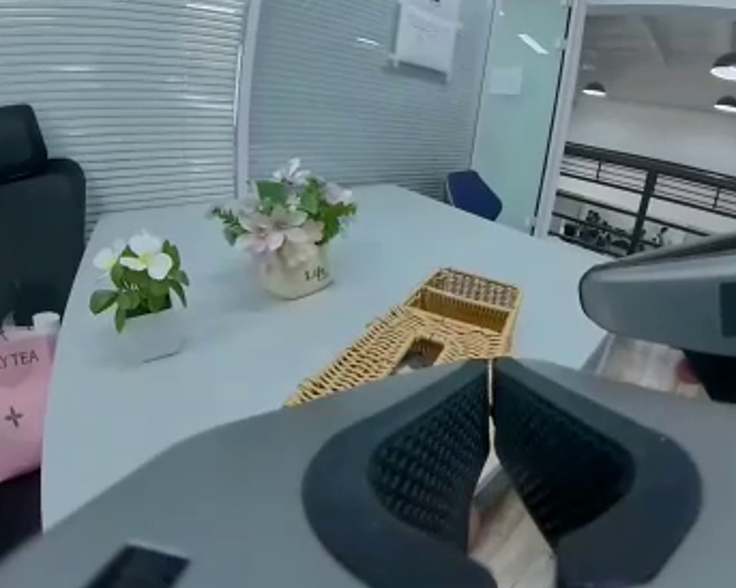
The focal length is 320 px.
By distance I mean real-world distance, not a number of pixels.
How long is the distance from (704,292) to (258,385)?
416 mm

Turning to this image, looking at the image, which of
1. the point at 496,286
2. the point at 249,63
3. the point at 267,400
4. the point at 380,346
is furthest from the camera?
the point at 249,63

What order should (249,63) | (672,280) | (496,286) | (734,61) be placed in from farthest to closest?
(734,61) > (249,63) > (496,286) > (672,280)

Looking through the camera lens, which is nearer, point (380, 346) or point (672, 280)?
point (672, 280)

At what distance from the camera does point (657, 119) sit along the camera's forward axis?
9.440 ft

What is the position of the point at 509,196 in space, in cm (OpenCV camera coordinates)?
(89.5, -61.6, 188.8)

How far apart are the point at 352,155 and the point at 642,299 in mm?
1203

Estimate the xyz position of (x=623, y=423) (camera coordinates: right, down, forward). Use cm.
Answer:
(5.5, 3.4, 6.0)

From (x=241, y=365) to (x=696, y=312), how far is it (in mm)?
445

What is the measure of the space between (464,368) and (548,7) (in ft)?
7.864

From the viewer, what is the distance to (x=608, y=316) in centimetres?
10.3

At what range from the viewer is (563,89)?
165.4 cm

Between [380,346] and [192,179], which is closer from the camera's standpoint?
[380,346]

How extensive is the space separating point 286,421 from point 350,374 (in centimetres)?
21.1

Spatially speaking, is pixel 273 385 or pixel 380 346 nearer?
pixel 380 346

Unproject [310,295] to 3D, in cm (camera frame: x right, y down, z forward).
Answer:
(-9.5, 0.3, 56.8)

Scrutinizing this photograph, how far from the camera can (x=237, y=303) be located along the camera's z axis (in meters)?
0.541

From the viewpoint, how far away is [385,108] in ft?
3.711

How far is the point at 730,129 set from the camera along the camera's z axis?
2.108 meters

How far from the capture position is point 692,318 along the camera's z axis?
7.2cm

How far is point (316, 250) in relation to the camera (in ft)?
1.788

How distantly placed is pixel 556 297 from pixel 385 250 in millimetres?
376

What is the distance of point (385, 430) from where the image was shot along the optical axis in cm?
8.2
